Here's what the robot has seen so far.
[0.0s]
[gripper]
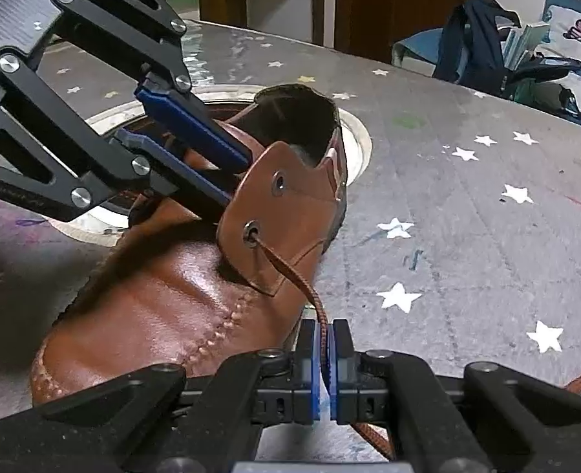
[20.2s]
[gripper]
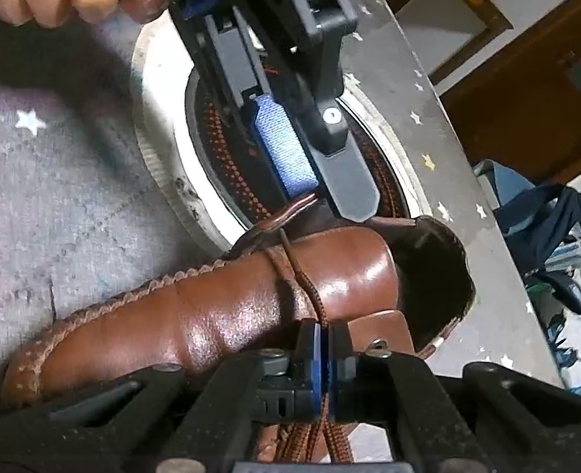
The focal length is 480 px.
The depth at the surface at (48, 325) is 17.8 centimetres.
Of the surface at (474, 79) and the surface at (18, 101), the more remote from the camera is the surface at (474, 79).
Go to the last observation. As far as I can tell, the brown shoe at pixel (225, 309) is 17.1 centimetres from the camera.
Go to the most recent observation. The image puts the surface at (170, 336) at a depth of 15.9 centimetres.
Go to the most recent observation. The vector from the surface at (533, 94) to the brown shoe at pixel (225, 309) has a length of 271.1 centimetres.
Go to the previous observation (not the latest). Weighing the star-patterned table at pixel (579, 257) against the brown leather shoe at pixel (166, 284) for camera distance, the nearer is the brown leather shoe.
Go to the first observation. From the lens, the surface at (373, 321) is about 25.6 centimetres away.
